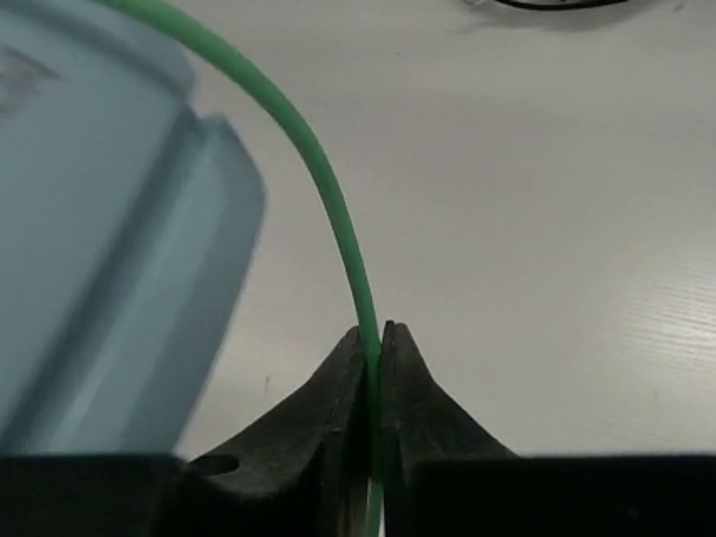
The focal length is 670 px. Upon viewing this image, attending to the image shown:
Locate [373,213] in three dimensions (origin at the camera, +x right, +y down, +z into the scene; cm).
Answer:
(1.1, -3.8, 46.9)

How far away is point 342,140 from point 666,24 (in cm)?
24.1

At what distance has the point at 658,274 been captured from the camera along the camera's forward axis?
381 mm

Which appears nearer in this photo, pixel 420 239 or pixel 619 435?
pixel 619 435

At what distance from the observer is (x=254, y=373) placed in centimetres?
46.3

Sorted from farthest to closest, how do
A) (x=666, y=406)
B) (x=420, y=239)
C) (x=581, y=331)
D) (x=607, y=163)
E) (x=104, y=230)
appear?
(x=420, y=239) > (x=607, y=163) > (x=581, y=331) > (x=666, y=406) > (x=104, y=230)

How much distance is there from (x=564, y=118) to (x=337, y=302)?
198 mm

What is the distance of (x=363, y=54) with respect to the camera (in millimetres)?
520

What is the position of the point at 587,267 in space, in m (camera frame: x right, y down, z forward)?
(0.141, 0.000, 0.398)

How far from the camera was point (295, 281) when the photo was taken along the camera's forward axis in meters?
0.474

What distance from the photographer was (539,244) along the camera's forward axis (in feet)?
1.361

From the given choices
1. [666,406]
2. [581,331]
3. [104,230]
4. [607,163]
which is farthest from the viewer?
[607,163]

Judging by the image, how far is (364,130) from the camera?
1.626 ft

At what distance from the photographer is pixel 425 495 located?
0.033 meters

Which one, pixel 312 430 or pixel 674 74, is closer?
pixel 312 430

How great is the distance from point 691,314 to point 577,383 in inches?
2.98

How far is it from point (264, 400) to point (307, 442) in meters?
0.380

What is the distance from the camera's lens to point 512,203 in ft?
1.413

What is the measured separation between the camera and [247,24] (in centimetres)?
58.0

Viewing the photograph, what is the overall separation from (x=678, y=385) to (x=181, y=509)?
377 mm

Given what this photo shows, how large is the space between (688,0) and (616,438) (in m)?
0.297

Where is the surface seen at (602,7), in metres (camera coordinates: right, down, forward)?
(0.173, -0.185, 0.453)

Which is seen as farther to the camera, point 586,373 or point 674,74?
point 674,74
